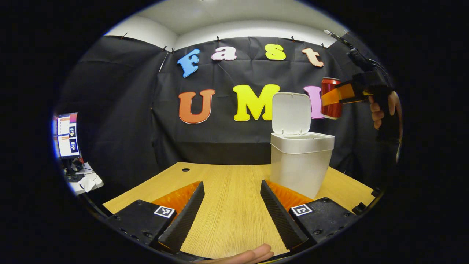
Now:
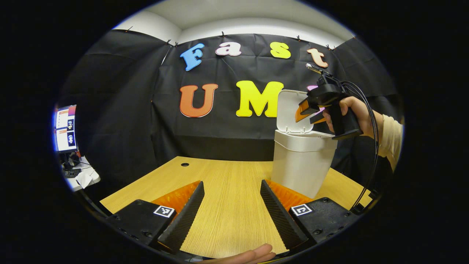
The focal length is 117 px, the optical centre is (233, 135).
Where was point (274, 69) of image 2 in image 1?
[270, 72]
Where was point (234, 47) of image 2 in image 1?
[229, 52]
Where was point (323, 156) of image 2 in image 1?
[320, 157]
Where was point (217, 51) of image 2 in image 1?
[212, 56]
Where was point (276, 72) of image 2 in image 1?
[271, 75]
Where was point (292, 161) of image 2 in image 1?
[288, 163]
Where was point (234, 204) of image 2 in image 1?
[232, 207]
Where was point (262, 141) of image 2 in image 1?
[261, 144]
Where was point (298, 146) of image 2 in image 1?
[293, 148]
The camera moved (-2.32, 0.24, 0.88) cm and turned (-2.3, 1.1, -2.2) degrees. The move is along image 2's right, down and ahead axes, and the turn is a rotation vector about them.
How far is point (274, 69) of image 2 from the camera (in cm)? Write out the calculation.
Match in image 1: (270, 72)
Lens distortion: too large to triangulate
Depth by eye ≈ 75.1 cm
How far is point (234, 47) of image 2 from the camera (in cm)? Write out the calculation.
Match in image 1: (229, 52)
Lens distortion: too large to triangulate
Depth by eye ≈ 74.0 cm
